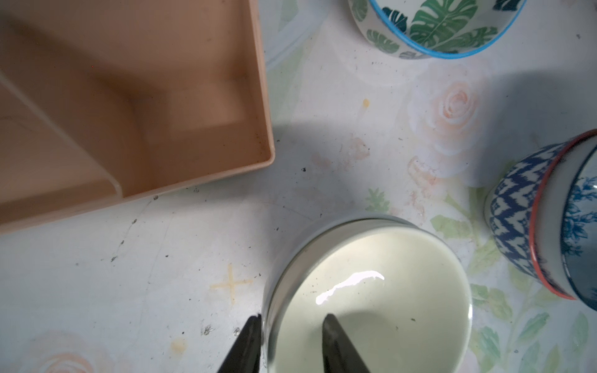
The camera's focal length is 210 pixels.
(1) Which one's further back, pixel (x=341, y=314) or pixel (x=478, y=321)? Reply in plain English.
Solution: Pixel (x=478, y=321).
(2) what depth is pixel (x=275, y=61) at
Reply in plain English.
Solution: About 156 millimetres from the camera.
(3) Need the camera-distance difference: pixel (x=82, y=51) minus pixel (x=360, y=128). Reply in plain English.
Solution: About -85 millimetres.
